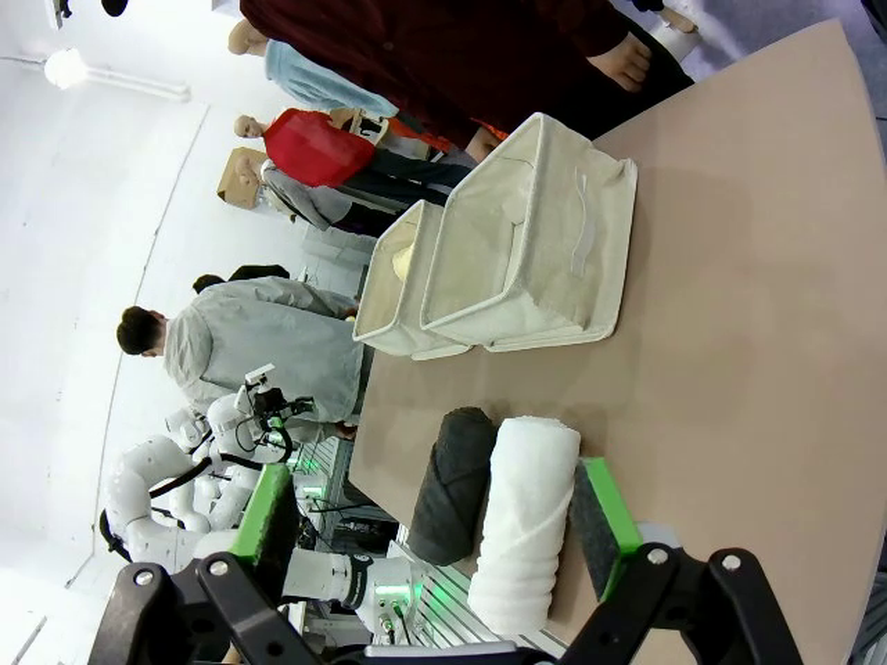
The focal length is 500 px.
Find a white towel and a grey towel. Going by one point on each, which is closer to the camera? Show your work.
White towel: pixel (534, 506), depth: about 45.3 cm
Grey towel: pixel (452, 477), depth: about 61.9 cm
Comparison: 45.3 < 61.9
Closer: white towel
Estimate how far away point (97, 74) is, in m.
3.75
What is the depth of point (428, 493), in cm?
63.5
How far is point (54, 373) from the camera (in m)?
3.91
